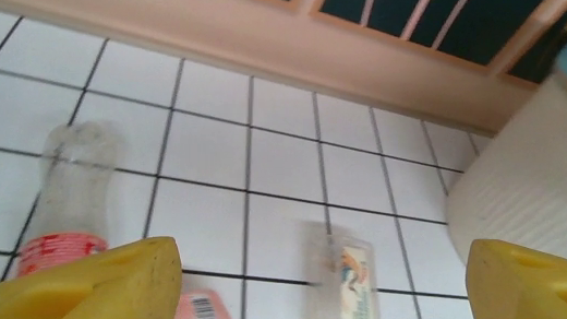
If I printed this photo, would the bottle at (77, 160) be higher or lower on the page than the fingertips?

In the photo, the bottle at (77, 160) appears higher than the fingertips.

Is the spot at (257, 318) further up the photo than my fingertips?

No.

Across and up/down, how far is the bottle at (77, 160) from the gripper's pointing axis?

It's 248 millimetres left and 175 millimetres down.

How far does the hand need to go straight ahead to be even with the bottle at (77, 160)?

That'd be 295 millimetres.

